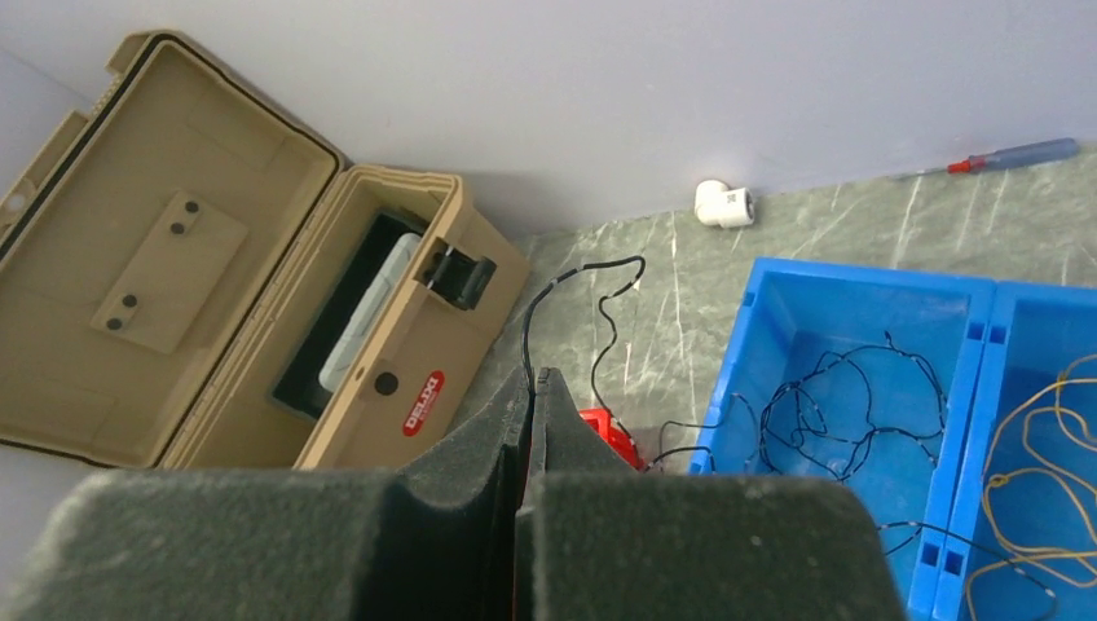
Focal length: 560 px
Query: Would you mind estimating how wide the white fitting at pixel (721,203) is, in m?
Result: About 0.059 m.
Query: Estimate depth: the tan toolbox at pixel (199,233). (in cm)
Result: About 63.9 cm.
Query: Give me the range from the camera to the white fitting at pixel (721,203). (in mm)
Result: About 572 mm.
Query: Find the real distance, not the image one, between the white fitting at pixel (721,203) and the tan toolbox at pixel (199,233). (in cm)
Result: About 58.2 cm.
